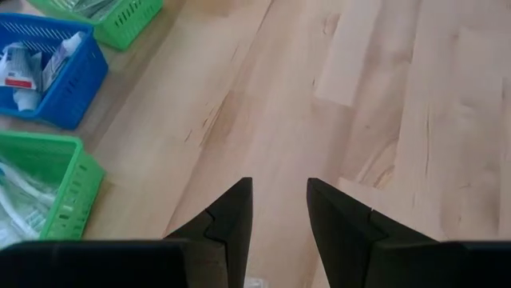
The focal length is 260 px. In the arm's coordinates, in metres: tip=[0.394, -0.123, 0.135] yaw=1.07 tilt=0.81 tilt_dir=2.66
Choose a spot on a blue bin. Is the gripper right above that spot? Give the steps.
Blue bin: at (41, 32)
Where the gripper would land: (273, 236)
Offset right in the image ≈ -0.256 m
Offset up in the image ≈ 0.211 m
Image right, in the arm's axes = (cos(yaw), sin(yaw)) = (cos(1.07), sin(1.07)) = (0.480, 0.877)
Image up, in the arm's axes = (-sin(yaw), cos(yaw)) = (-0.877, 0.480)
Move = offset right × image right + offset up × image up = -0.256 × (0.480, 0.877) + 0.211 × (-0.877, 0.480) = (-0.308, -0.123) m
Target = tip + move = (0.394, -0.123) + (-0.308, -0.123) = (0.086, -0.246) m
Length of the move = √((-0.308)² + (-0.123)²) = 0.332 m
Lined up (within 0.02 m)? 0.332 ≥ 0.02, so no
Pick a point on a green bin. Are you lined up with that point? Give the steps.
Green bin: at (50, 156)
Where the gripper would land: (273, 236)
Offset right in the image ≈ -0.205 m
Offset up in the image ≈ 0.066 m
Image right, in the arm's axes = (cos(yaw), sin(yaw)) = (cos(1.07), sin(1.07)) = (0.480, 0.877)
Image up, in the arm's axes = (-sin(yaw), cos(yaw)) = (-0.877, 0.480)
Move = offset right × image right + offset up × image up = -0.205 × (0.480, 0.877) + 0.066 × (-0.877, 0.480) = (-0.156, -0.148) m
Target = tip + move = (0.394, -0.123) + (-0.156, -0.148) = (0.238, -0.271) m
Length of the move = √((-0.156)² + (-0.148)²) = 0.215 m
Lined up (within 0.02 m)? 0.215 ≥ 0.02, so no
